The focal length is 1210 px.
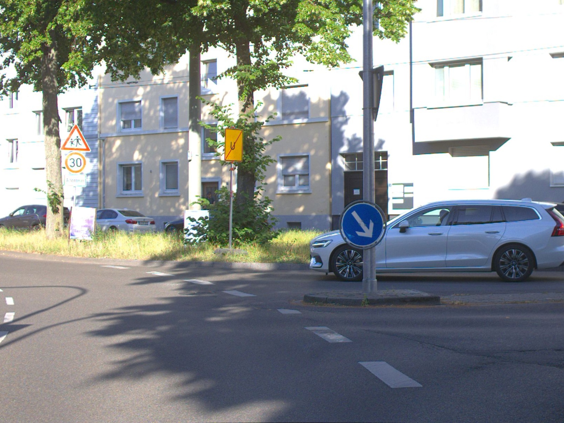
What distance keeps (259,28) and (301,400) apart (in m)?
21.9

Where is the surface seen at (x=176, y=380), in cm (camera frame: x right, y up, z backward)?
(-88, -139, -1001)

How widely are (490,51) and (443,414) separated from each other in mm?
36040

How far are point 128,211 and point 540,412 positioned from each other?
144ft

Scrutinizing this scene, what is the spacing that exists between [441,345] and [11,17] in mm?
21983

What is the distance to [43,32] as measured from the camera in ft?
118

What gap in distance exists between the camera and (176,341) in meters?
12.8

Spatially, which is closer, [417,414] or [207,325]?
[417,414]

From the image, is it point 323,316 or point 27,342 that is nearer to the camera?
point 27,342

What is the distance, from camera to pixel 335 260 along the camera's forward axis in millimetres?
21553

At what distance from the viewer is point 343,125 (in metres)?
48.7

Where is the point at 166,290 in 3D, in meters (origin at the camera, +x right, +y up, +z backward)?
(-1.95, -1.33, -20.45)

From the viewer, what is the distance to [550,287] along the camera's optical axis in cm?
1961

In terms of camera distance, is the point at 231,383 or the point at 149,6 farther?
the point at 149,6

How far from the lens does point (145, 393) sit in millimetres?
9423

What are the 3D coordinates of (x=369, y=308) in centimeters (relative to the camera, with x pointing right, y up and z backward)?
(116, -127, -1594)

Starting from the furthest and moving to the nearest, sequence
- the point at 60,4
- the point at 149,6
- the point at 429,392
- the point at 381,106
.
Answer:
the point at 381,106, the point at 60,4, the point at 149,6, the point at 429,392

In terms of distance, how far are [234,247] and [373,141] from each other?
65.0 ft

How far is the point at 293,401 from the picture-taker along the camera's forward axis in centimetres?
899

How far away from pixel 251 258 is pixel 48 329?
12.6 m

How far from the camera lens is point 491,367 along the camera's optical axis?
1065 cm

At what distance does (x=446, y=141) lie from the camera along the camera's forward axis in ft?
149

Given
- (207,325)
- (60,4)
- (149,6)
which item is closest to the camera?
(207,325)
